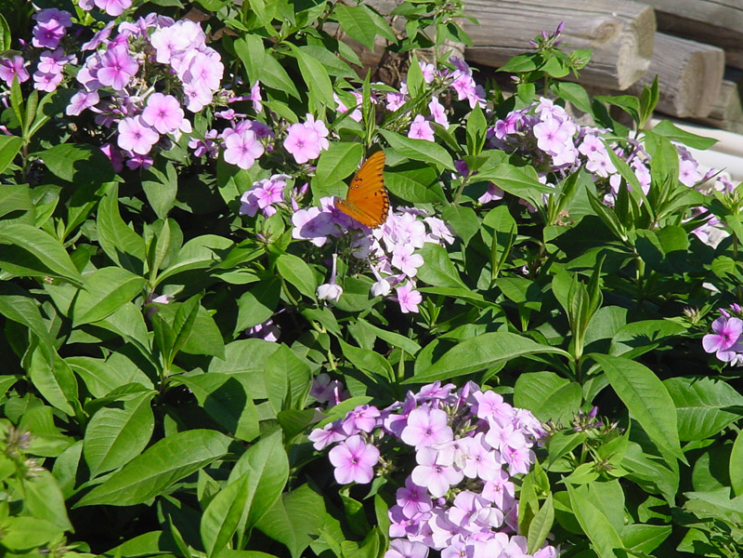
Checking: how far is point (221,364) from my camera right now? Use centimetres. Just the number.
66.0
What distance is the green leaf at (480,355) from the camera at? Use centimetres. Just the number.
62.0
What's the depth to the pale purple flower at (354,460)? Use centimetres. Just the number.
59.5
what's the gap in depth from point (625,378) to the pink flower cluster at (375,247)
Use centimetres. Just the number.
9.8
